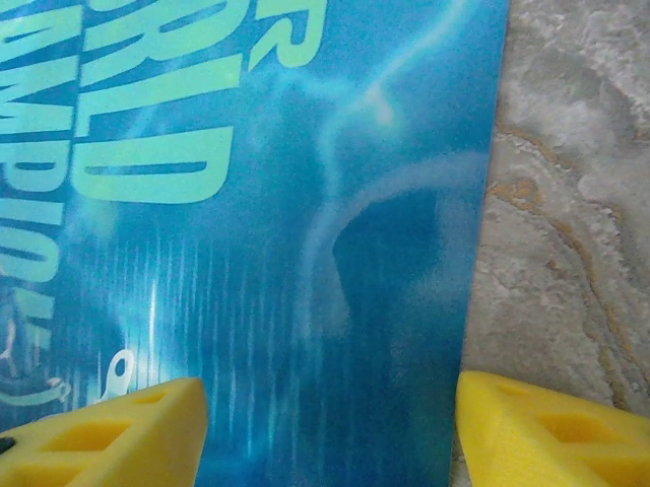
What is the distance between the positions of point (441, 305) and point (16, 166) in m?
0.217

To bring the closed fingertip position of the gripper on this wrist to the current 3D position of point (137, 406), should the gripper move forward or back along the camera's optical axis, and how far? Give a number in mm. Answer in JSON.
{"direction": "back", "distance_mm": 18}

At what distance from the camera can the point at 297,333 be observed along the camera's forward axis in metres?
0.114

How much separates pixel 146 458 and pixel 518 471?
62 mm

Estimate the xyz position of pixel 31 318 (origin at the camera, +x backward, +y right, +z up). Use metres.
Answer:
(-0.183, -0.138, -0.035)

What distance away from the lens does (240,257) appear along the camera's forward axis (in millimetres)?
127

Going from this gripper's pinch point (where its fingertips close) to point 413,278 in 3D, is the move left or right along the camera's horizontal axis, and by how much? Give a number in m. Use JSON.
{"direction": "right", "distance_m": 0.021}

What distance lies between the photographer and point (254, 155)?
0.127m

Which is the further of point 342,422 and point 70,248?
point 70,248

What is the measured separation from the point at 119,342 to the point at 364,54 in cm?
13.5

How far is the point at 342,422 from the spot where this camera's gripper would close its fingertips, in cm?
1.9

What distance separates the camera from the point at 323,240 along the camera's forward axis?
11.3 cm

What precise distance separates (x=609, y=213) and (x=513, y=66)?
40 millimetres

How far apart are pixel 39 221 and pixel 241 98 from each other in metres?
0.128

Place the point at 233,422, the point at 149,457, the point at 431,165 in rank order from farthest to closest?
1. the point at 233,422
2. the point at 431,165
3. the point at 149,457

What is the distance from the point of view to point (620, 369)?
0.081 meters

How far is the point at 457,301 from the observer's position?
96 millimetres

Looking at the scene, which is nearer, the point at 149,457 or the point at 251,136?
the point at 149,457

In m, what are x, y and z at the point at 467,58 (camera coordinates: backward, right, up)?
(-0.097, 0.035, 0.046)

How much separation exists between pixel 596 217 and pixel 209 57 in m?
0.128

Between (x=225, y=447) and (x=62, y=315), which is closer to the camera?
(x=225, y=447)

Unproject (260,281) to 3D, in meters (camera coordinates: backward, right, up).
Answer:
(-0.122, -0.020, -0.012)

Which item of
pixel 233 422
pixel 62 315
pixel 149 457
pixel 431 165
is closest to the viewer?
pixel 149 457

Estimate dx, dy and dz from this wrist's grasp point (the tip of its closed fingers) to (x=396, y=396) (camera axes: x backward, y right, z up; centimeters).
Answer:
(-0.8, 1.7, -0.4)

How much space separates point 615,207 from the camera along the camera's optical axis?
82mm

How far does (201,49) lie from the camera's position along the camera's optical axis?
0.141 meters

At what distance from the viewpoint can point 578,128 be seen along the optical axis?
86 millimetres
